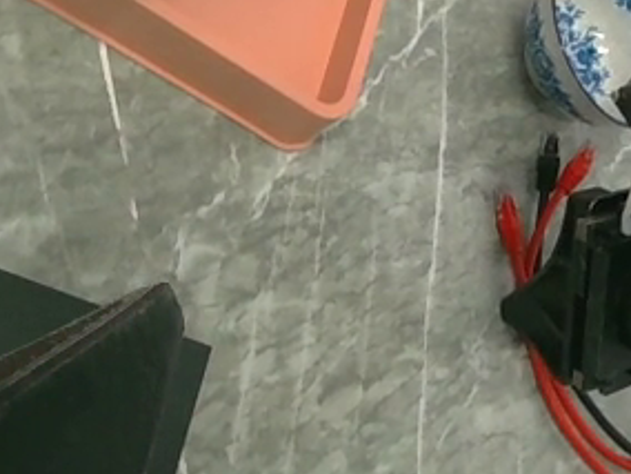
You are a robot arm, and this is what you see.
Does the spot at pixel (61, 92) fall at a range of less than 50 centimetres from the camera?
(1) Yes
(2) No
(1)
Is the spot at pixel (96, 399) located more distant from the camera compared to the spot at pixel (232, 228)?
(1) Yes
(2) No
(2)
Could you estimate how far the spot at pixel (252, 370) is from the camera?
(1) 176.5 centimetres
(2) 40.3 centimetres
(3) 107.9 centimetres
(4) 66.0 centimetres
(2)
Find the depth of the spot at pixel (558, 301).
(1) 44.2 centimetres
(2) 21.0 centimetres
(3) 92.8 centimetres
(1)
